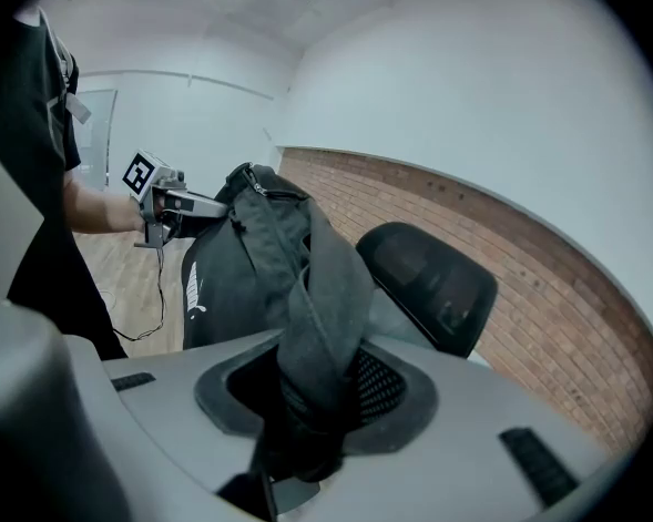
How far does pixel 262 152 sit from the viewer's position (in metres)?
2.136

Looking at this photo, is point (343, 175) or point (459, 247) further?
point (343, 175)

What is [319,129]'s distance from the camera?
4.325 ft

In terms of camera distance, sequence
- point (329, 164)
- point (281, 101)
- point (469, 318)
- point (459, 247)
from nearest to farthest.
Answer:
1. point (469, 318)
2. point (459, 247)
3. point (329, 164)
4. point (281, 101)

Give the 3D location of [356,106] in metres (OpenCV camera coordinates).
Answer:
(0.239, -1.152, 0.971)

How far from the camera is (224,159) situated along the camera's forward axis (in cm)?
191.8

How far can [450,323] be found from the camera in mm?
260

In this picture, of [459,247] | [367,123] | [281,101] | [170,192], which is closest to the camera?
[170,192]

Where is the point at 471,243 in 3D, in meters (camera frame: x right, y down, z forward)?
(0.709, -0.077, 0.676)

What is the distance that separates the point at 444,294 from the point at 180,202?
0.484 metres

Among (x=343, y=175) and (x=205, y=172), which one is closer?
(x=343, y=175)

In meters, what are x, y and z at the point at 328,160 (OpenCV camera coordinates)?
(0.028, -0.958, 1.439)

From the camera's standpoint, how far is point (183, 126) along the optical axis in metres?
1.375

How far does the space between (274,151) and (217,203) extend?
2594mm

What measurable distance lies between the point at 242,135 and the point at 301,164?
42.47 inches

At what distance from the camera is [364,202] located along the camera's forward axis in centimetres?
117.6

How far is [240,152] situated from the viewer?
6.502 feet

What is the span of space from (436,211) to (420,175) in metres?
0.232

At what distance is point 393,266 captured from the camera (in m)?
0.389

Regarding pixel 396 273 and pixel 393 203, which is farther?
pixel 393 203

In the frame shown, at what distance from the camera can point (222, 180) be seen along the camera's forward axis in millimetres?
2065

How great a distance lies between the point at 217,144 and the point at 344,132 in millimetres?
1874

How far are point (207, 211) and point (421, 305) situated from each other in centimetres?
42.9
